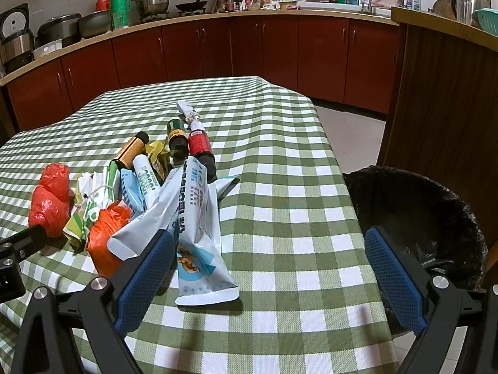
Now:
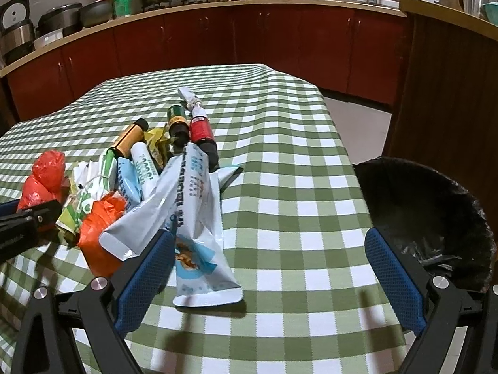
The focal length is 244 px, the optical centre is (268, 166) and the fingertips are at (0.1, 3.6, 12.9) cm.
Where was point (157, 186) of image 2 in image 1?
[159, 196]
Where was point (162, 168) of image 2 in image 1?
[164, 179]
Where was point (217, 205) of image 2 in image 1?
[215, 213]
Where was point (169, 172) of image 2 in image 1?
[170, 183]
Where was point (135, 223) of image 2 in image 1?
[140, 229]
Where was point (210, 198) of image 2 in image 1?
[208, 206]
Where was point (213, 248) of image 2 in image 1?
[212, 252]
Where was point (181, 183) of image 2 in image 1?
[182, 193]
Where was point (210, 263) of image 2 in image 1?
[209, 266]
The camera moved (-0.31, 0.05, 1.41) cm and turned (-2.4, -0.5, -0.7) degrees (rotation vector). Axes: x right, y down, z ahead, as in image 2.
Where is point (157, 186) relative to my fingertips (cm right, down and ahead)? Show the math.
Same point in image 1: (159, 196)
Lens distortion: small
Corrected for the turn = (159, 196) rotated by (2.4, 0.5, 0.7) degrees = (162, 184)
Disparity in x = 162 − 157 = 5 px, too small to triangulate
Estimated depth ≈ 14.8 cm
Right of the camera ≈ -7.3 cm
Down from the camera ≈ 1.3 cm
From the fingertips = (right, down, depth) − fingertips = (-7.3, 1.3, 14.8) − (0.1, 3.6, 12.9) = (-7.4, -2.3, 1.9) cm
Would closing now pinch that exact spot? no
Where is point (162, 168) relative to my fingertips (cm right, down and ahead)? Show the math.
Same point in image 1: (164, 179)
Lens distortion: small
Corrected for the turn = (164, 179) rotated by (2.4, 0.5, 0.7) degrees = (167, 167)
Disparity in x = 167 − 162 = 5 px, too small to triangulate
Estimated depth ≈ 20.6 cm
Right of the camera ≈ -9.6 cm
Down from the camera ≈ 0.2 cm
From the fingertips = (right, down, depth) − fingertips = (-9.6, 0.2, 20.6) − (0.1, 3.6, 12.9) = (-9.7, -3.4, 7.7) cm
Would closing now pinch that exact spot? no
